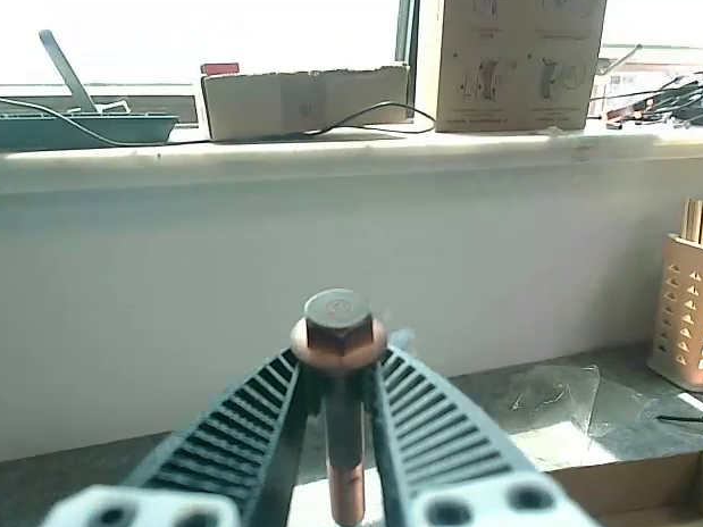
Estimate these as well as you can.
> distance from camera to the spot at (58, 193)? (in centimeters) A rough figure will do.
41 centimeters or so.
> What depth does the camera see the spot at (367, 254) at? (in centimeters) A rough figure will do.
It's about 51 centimeters away.
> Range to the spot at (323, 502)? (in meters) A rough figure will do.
Depth: 0.41 meters.
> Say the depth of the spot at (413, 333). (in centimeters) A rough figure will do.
It's about 56 centimeters away.
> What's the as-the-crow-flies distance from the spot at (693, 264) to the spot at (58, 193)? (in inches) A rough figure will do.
~24 inches
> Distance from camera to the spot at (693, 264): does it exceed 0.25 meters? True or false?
True.
